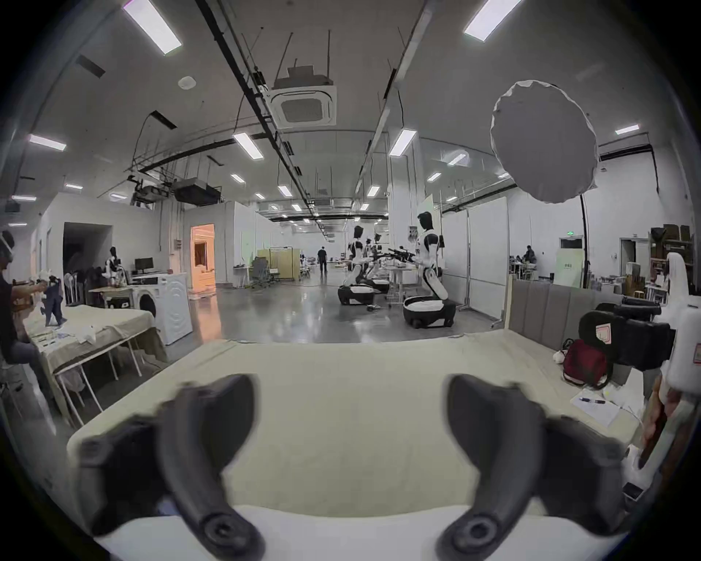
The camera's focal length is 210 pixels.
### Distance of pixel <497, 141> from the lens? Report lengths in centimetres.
About 104.0 cm.

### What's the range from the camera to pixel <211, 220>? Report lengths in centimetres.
603.6 cm from the camera.

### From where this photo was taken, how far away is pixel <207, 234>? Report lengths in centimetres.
It's roughly 619.7 cm from the lens.

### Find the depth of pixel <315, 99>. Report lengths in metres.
I'd say 2.180 m.

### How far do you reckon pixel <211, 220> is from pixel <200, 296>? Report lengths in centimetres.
The distance is about 291.0 cm.

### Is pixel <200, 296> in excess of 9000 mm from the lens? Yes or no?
No

